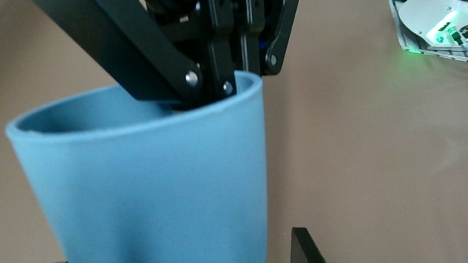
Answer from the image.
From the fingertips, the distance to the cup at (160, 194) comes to 8.4 cm.
